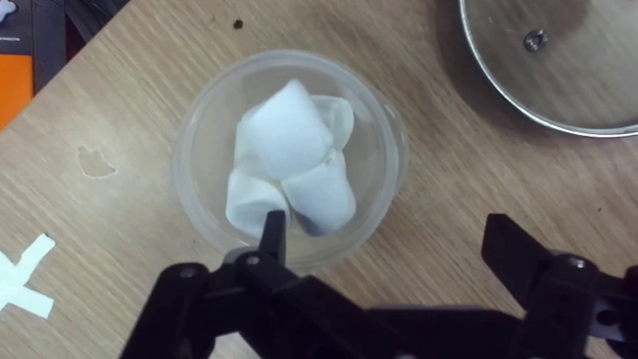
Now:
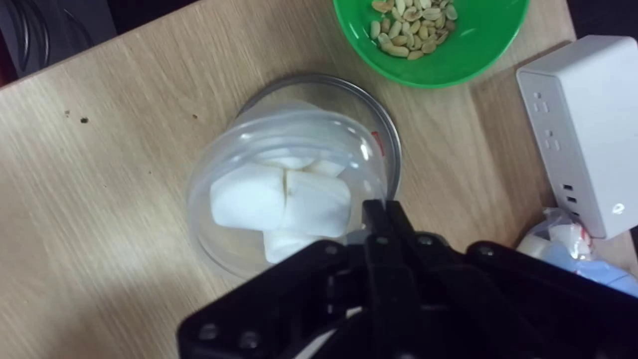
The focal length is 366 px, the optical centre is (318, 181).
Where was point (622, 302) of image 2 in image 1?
on the gripper
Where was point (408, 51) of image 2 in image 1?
out of view
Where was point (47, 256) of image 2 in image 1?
hidden
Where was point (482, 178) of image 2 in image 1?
out of view
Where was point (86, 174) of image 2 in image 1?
hidden
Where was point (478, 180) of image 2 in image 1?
out of view
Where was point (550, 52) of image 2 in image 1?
out of view
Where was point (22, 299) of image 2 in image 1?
hidden
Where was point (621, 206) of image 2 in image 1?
out of view
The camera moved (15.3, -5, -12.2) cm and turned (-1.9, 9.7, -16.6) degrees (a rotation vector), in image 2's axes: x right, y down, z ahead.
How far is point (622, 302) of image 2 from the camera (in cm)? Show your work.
Match in image 1: it moves with the camera, so can't triangulate
Depth by eye ≈ 9.6 cm
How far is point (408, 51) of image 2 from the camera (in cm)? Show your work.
Match in image 1: out of view, so can't triangulate
Depth by eye ≈ 33.0 cm
